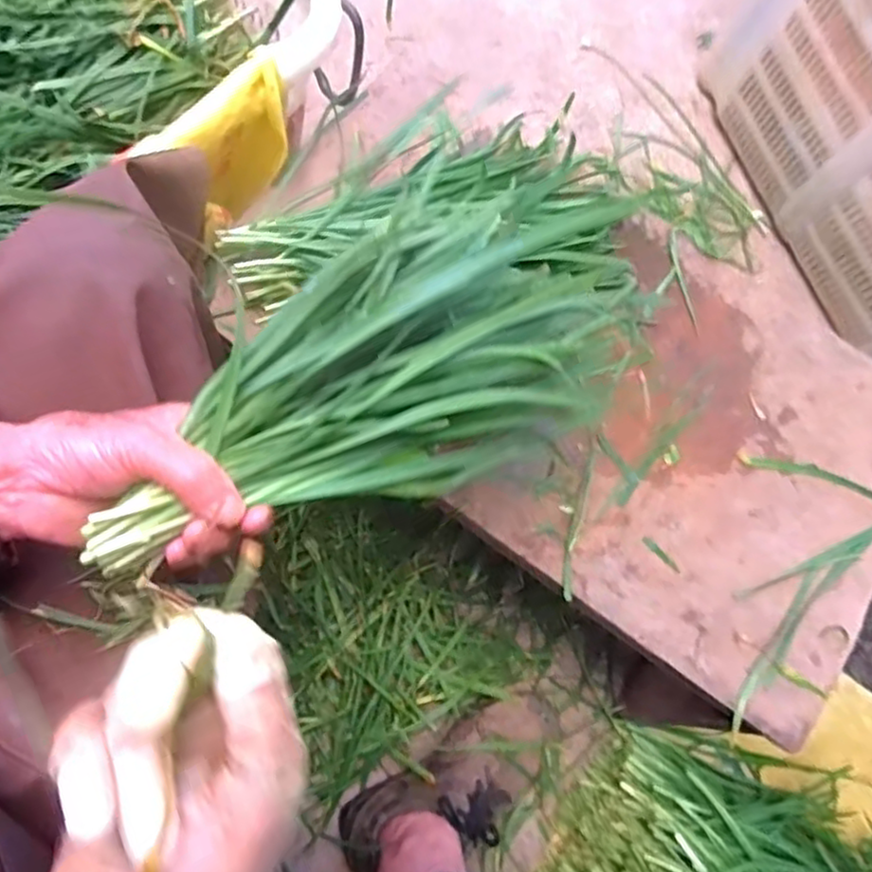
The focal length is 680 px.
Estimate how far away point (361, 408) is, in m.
0.334
